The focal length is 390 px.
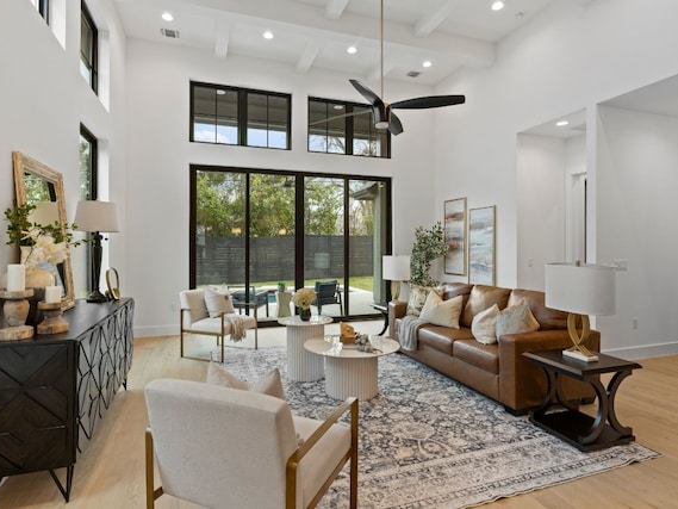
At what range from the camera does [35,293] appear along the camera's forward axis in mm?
2394

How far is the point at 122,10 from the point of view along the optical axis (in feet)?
17.0

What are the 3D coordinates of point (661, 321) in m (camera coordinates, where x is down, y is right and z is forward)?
(0.84, 4.07, 5.02)

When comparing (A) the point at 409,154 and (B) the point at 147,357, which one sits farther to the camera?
(A) the point at 409,154

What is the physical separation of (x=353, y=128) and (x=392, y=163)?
100 cm

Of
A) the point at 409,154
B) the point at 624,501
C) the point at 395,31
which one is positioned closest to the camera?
the point at 624,501

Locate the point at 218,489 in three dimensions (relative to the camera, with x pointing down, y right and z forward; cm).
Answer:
(91, -46, 151)

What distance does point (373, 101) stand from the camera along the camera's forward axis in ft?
13.6

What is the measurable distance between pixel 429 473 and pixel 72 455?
2.02m

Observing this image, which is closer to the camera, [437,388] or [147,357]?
[437,388]

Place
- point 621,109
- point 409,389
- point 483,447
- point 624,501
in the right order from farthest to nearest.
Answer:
point 621,109 > point 409,389 > point 483,447 > point 624,501

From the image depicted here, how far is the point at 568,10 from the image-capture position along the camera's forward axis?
16.6 feet

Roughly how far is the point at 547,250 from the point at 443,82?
3.75 metres

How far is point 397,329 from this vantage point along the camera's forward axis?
15.9 ft

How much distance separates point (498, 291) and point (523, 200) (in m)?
2.32

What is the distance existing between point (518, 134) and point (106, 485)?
6.21m

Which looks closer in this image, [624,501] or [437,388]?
[624,501]

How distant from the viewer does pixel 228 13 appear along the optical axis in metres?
4.84

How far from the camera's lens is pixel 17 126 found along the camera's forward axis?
8.45 feet

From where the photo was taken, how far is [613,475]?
2389mm

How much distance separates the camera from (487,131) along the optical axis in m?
6.43

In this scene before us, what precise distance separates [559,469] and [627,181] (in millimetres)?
3869

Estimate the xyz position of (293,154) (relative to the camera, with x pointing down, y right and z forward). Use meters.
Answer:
(-1.75, -0.79, 6.87)
